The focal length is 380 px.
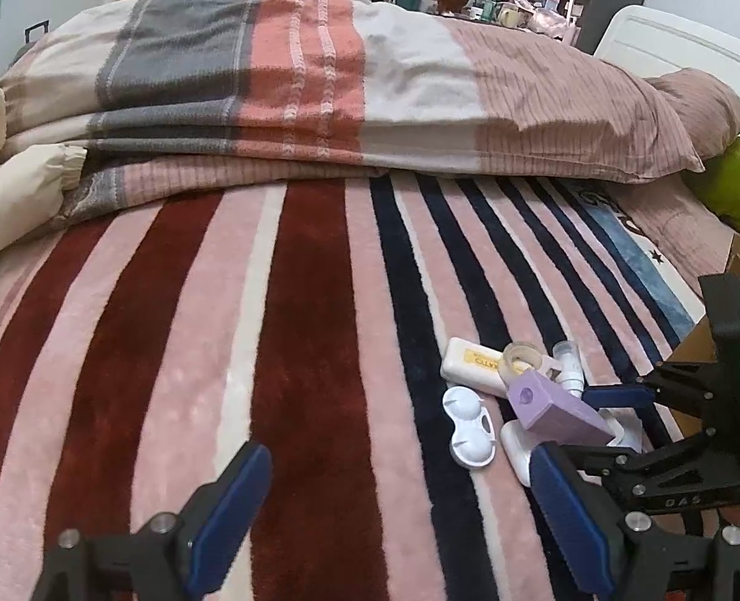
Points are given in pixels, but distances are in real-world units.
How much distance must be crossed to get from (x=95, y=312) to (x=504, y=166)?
525mm

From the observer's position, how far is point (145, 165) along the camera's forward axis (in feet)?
1.217

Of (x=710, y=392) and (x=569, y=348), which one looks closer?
(x=710, y=392)

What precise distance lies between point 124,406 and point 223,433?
0.080m

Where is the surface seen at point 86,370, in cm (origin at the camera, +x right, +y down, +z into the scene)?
(-22.1, 4.6, 22.3)

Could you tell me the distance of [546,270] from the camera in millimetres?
396

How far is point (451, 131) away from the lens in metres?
0.454

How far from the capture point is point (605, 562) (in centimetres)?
5.3

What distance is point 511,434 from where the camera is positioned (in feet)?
0.754

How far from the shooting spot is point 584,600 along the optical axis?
151mm

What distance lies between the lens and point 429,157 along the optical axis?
1.550 ft

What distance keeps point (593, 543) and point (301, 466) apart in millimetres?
178

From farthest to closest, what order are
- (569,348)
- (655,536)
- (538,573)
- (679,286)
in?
(679,286) → (569,348) → (538,573) → (655,536)

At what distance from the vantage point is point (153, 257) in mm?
321

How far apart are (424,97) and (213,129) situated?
10.57 inches

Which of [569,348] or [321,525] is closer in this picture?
[321,525]

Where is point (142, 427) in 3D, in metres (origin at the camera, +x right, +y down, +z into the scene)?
(-0.153, 0.079, 0.204)

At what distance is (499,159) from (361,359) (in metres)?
0.378

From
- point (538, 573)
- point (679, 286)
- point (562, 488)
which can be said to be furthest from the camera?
point (679, 286)

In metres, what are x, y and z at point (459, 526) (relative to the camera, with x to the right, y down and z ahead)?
(0.052, 0.134, 0.189)

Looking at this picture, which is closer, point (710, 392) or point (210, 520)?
point (210, 520)

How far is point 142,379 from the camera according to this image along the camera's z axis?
22.9cm

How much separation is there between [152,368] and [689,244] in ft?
2.406
